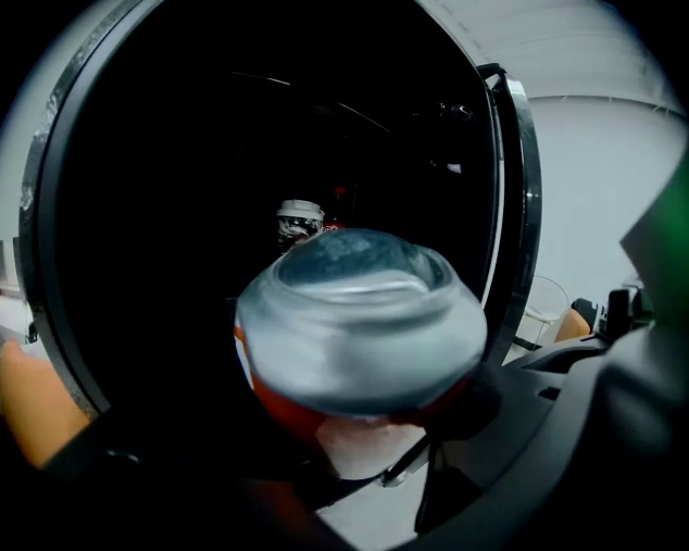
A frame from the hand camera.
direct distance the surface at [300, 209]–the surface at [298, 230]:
3.6 cm
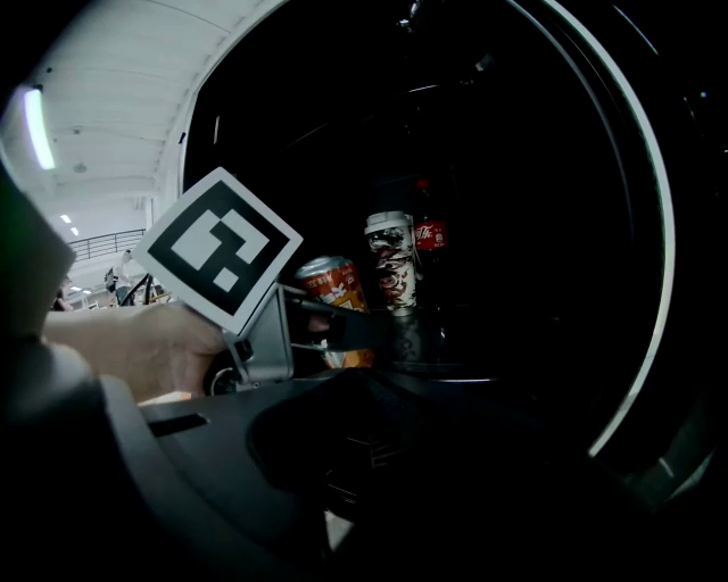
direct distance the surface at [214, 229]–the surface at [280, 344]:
6.6 cm
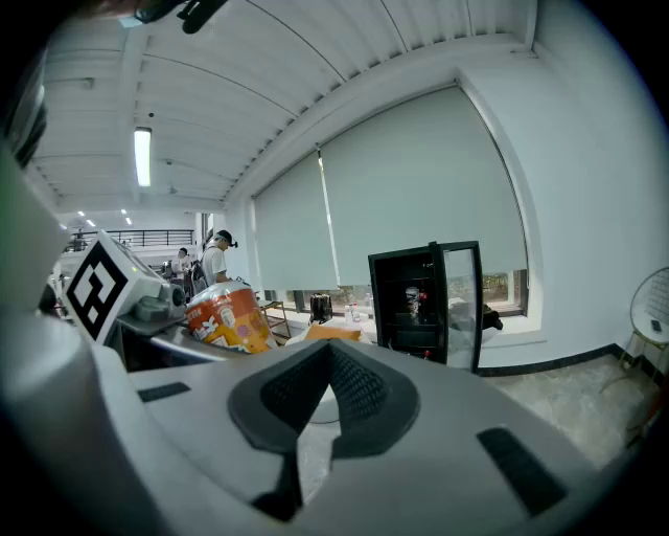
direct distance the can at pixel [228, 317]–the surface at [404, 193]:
153.3 cm
